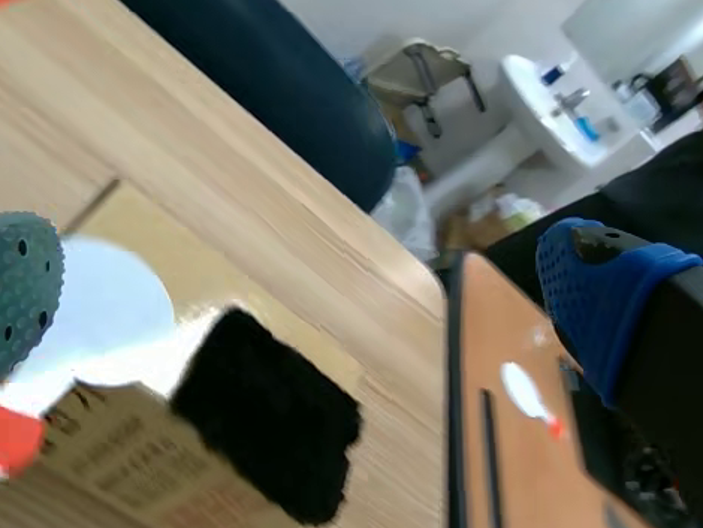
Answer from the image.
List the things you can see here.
A wooden tabletop, a black fuzzy item, printed cardboard, a white round object, a dark blue rounded object, a white sink with a faucet, a stool-like item, a plastic bag, and an orange-brown surface with a white and red utensil.
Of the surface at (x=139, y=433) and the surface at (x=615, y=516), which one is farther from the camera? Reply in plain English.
Between the surface at (x=615, y=516) and the surface at (x=139, y=433), the more distant from the lens is the surface at (x=615, y=516).
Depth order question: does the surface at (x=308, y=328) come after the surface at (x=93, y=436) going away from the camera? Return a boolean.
true
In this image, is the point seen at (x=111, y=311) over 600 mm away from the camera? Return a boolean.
false
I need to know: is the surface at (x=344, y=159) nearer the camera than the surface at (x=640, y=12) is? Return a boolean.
true
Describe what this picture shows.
A tilted view from a gripper shows a light wooden tabletop holding a fuzzy black item, printed cardboard and a white round object, with an orange-brown surface and a white sink beyond it.
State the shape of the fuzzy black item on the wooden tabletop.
Roughly rectangular
